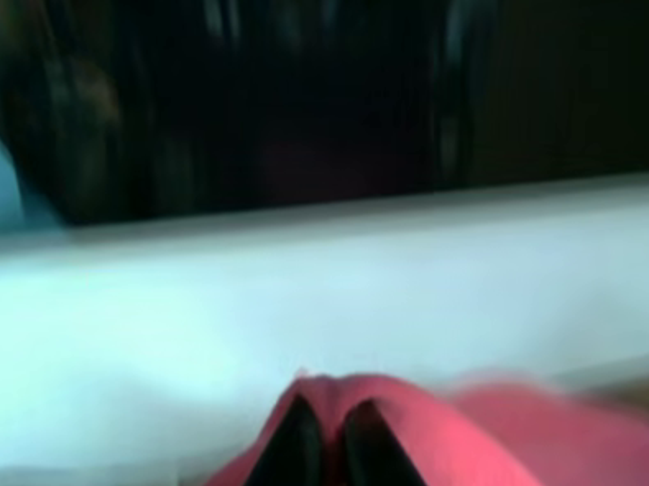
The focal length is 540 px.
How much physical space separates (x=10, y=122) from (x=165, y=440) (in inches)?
18.52

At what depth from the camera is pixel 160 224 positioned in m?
0.671

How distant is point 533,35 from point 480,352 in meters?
0.479

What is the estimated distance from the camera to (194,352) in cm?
70.1

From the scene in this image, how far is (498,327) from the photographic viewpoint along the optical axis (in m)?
0.837

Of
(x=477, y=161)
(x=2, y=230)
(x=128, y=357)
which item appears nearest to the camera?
(x=2, y=230)

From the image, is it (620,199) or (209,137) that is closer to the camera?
(209,137)

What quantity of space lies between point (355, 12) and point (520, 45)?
0.752 feet

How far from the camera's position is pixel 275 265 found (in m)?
0.665

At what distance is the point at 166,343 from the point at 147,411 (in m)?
0.120

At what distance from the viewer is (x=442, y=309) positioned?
0.784m

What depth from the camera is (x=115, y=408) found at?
2.340 ft

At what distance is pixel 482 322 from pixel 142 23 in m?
0.620

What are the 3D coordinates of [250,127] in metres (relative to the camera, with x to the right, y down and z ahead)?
(-0.089, -0.140, 0.640)

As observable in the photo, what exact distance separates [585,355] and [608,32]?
0.545 metres

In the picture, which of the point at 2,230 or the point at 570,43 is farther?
the point at 570,43

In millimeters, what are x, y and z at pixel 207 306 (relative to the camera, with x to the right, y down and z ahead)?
(-145, 78, 669)

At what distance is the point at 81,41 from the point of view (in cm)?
54.8

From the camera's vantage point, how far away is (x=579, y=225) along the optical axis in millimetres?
778

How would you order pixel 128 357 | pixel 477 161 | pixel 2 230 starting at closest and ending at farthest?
pixel 2 230, pixel 128 357, pixel 477 161

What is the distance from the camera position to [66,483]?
645 millimetres

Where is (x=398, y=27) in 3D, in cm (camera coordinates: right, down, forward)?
(8.8, -25.7, 62.5)

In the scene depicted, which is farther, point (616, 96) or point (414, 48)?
point (616, 96)
